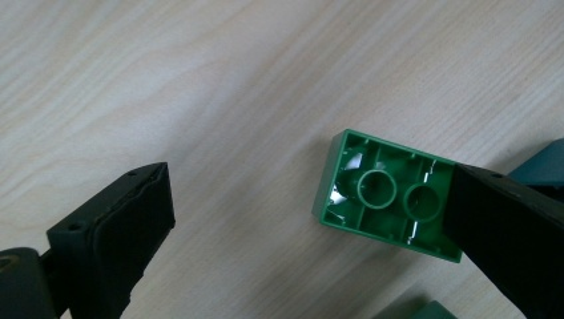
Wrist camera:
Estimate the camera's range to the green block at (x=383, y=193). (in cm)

9.9 cm

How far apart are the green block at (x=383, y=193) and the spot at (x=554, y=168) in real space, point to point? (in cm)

5.9 cm

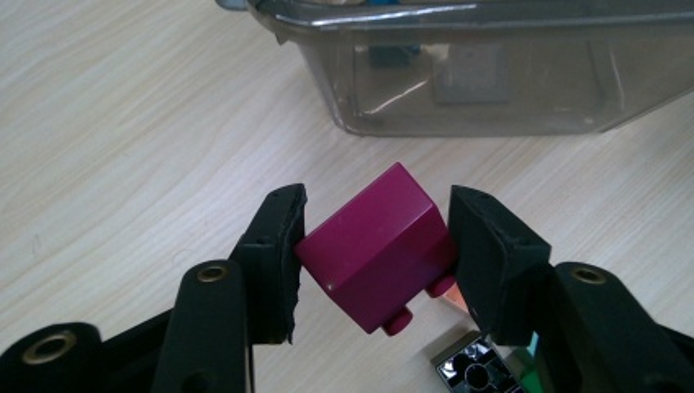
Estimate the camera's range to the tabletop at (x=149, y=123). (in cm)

25.9 cm

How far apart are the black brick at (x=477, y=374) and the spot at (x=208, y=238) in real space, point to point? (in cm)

17.9 cm

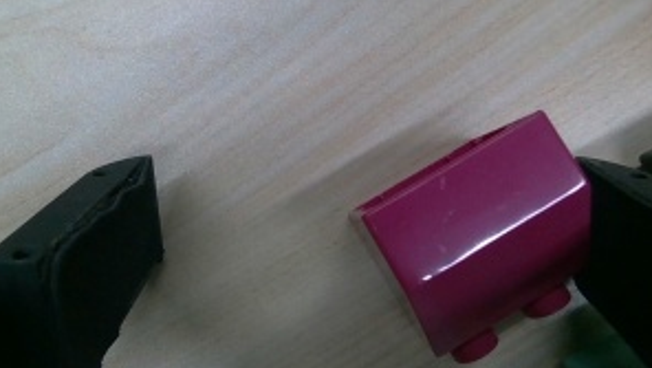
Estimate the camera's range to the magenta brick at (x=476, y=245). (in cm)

7.9 cm

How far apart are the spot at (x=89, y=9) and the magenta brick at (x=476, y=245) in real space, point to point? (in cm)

9.5 cm

